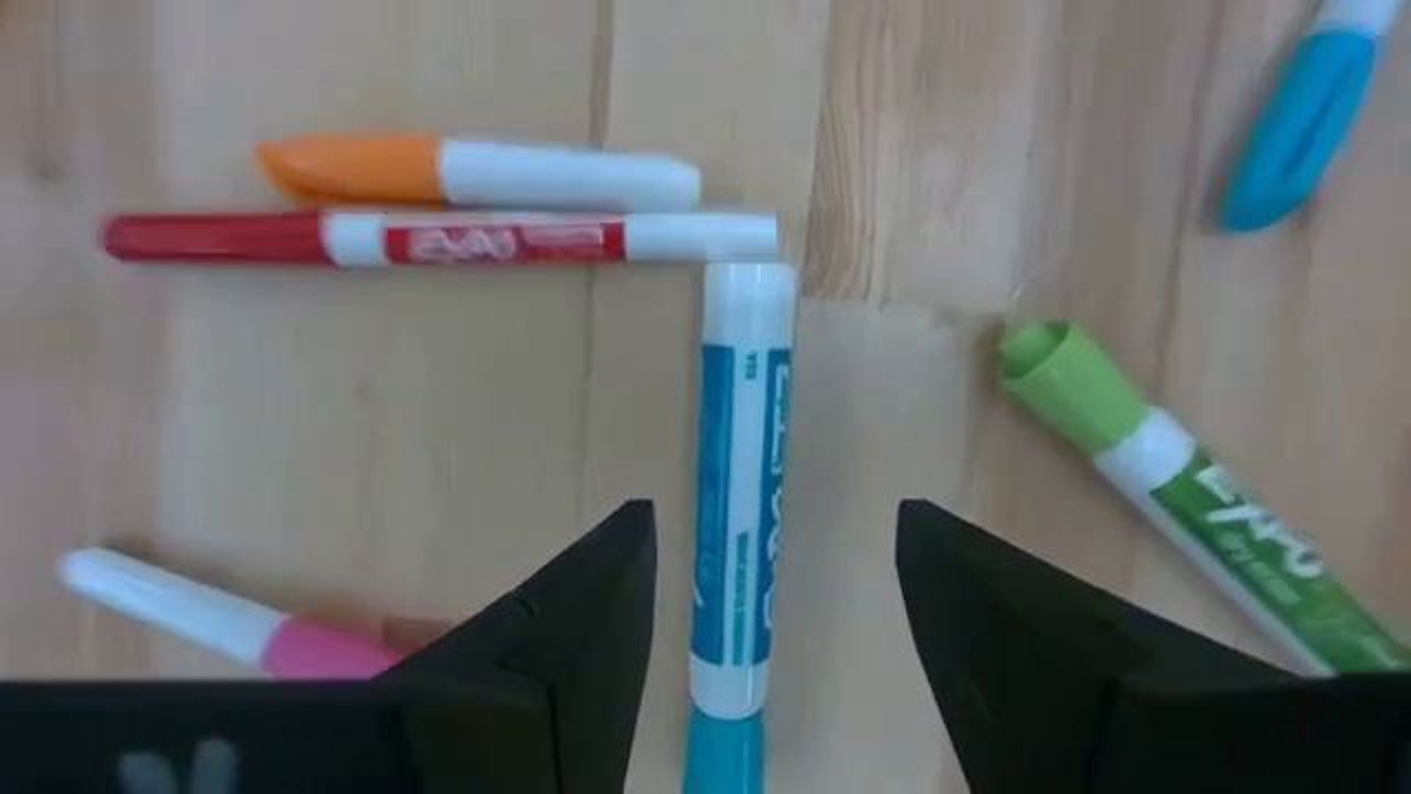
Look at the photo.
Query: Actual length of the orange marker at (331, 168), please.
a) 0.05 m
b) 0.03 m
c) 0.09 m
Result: c
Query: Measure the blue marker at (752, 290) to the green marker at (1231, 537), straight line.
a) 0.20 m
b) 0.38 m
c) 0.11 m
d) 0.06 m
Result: c
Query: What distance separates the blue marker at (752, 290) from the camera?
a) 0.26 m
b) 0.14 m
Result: b
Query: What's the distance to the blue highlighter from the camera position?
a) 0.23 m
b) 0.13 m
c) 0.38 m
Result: b
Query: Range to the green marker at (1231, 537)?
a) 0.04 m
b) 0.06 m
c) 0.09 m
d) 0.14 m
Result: d
